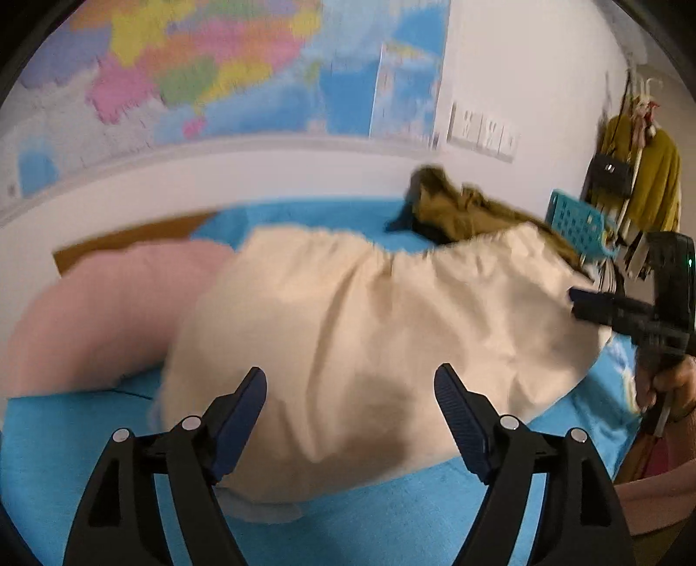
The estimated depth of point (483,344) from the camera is 7.8 inches.
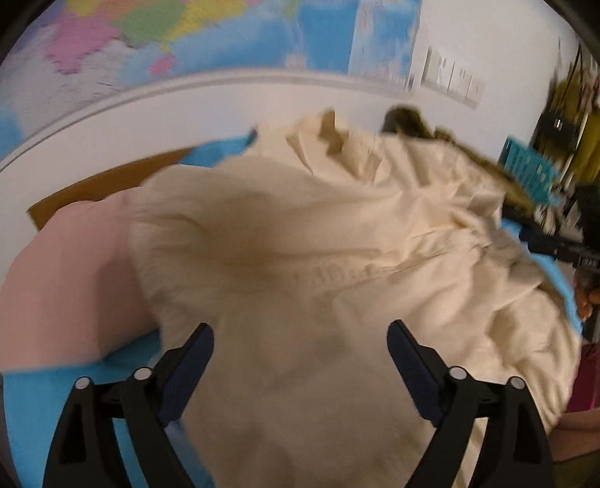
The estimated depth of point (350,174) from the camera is 14.1 inches.
